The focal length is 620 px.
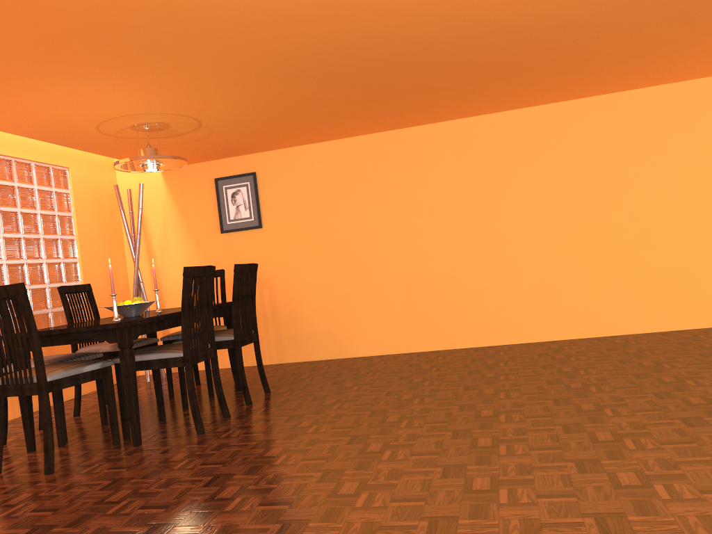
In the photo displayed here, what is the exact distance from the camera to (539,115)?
449 cm

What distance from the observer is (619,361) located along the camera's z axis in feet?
11.4

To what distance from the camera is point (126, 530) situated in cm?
185

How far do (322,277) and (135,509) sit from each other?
2996 millimetres

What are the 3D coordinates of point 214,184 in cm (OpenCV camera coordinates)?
(-117, -68, 508)

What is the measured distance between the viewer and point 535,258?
14.8ft

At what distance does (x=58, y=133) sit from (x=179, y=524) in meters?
2.77

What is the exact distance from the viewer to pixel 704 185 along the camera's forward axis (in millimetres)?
4251

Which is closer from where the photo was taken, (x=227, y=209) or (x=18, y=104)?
(x=18, y=104)

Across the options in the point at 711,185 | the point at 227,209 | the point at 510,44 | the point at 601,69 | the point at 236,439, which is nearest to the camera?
the point at 236,439

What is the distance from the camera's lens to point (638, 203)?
4349 millimetres

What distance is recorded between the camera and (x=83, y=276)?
473cm

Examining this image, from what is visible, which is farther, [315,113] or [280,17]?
[315,113]

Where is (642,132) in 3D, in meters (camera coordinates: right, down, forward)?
(2.01, -0.94, 4.33)

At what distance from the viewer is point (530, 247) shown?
4523 mm

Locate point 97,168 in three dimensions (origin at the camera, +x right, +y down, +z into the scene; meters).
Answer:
(-2.11, -0.81, 5.05)

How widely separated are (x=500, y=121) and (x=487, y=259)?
3.34 feet

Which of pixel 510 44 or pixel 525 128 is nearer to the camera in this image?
pixel 510 44

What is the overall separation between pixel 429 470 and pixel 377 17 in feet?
5.84

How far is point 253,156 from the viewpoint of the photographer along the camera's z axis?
4997 millimetres

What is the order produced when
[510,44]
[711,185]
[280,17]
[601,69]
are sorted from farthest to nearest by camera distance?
1. [711,185]
2. [601,69]
3. [510,44]
4. [280,17]

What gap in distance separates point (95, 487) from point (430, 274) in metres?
2.94

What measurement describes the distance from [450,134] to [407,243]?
0.88 m
